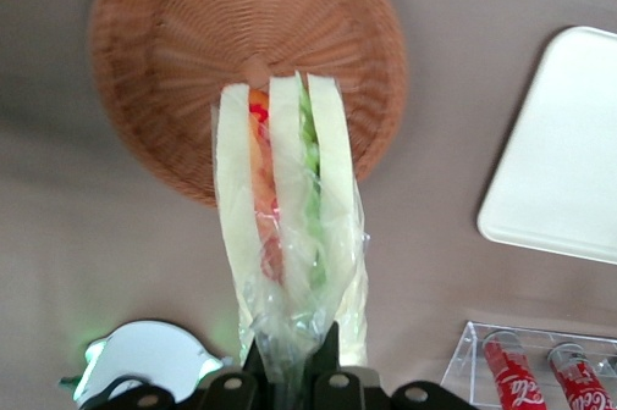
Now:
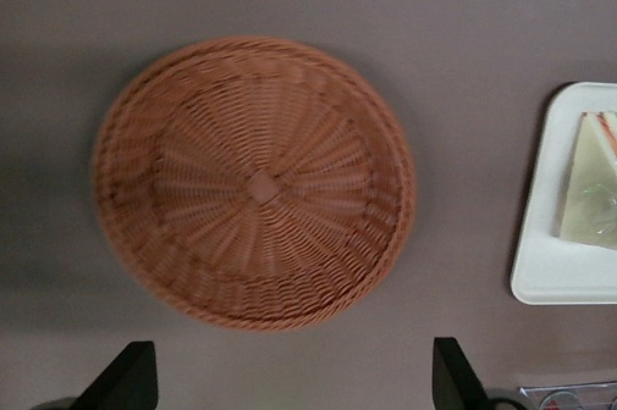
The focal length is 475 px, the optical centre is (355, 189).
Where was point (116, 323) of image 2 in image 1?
[96, 185]
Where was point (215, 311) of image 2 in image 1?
[193, 185]
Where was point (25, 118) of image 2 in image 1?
out of view
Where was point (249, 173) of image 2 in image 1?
[246, 56]
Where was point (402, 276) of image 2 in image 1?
[377, 190]
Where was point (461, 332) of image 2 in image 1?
[421, 257]
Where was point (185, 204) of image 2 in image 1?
[179, 76]
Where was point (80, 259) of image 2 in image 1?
[69, 113]
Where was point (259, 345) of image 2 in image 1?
hidden
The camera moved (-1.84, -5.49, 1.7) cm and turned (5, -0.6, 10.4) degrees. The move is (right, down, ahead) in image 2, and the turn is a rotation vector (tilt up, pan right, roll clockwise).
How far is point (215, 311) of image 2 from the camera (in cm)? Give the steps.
Same point in image 1: (193, 185)
Lens distortion: small
With the camera's turn undone = (193, 185) rotated by (-5, 0.6, -10.4) degrees = (203, 255)
Parallax in y = 255 - 311 = -56 px
Pixels from centre = 255 - 189 = 66 px
Depth = (focal length · move down - pixels from centre · move ahead) / parallax = (475 · (-5.49) - 66 · 1.7) / (-56) = (-2607.75 - 112.2) / (-56) = -2719.95 / (-56) = 48.6 cm
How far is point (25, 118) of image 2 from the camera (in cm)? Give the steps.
Same point in image 1: out of view, so can't triangulate
Depth ≈ 44.3 cm
